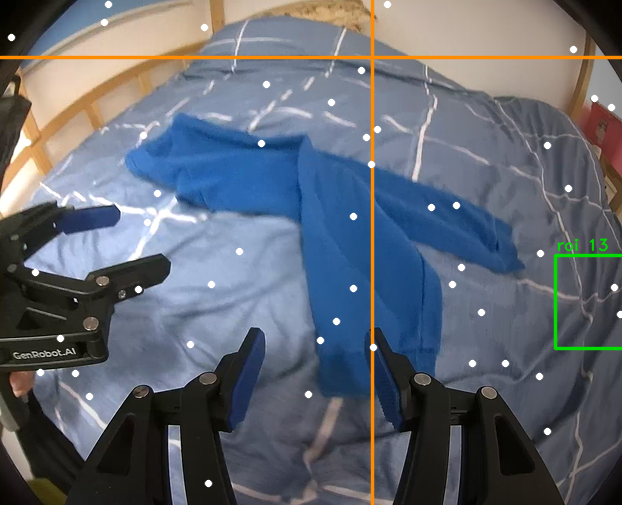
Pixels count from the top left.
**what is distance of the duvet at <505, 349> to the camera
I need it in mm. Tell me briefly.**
168 mm, roughly.

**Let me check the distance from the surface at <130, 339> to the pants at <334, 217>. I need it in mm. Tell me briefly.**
roughly 246 mm

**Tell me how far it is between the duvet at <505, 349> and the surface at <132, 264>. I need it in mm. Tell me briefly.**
roughly 300 mm

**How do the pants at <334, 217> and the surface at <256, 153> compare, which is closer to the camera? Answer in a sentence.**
I'd say the pants at <334, 217>.

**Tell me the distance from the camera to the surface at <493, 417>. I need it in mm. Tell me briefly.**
Around 47 mm.

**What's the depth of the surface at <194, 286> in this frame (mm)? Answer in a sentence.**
The depth is 224 mm.

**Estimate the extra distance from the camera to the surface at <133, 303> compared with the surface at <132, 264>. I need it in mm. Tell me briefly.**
By about 105 mm.

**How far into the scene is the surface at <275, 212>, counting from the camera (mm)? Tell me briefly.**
About 270 mm from the camera.

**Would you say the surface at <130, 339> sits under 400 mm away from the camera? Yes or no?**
yes

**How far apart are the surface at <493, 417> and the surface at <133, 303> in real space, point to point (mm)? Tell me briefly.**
approx 293 mm

